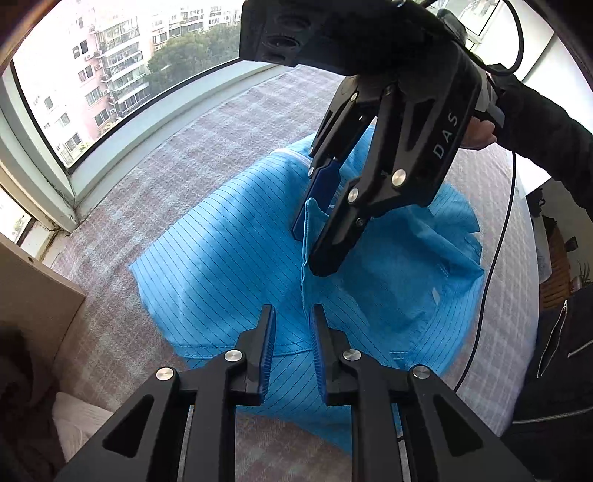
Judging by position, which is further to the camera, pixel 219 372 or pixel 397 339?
pixel 397 339

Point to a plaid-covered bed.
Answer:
(193, 148)

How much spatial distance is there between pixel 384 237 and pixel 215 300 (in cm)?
13.5

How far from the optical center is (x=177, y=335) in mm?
114

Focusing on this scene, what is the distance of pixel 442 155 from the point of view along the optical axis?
67 mm

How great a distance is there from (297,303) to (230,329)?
4.2 cm

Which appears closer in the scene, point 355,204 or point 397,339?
point 355,204

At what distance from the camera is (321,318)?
9.6cm

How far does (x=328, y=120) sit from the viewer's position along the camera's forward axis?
0.414 feet

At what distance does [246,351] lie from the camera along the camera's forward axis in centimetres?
7.7

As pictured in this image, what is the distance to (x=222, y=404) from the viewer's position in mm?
49

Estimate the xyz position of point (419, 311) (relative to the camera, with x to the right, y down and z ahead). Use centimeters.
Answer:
(10.2, 4.8, 16.1)

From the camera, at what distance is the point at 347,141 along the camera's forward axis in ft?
0.40

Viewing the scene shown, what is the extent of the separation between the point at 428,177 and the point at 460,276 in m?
0.15

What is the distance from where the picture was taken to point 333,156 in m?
0.12

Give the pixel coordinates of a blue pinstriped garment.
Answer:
(230, 259)

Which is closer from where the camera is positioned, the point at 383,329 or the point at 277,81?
the point at 383,329

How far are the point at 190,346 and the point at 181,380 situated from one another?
5.7 cm

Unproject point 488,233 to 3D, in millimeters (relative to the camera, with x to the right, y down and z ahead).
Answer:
(271, -25, 231)
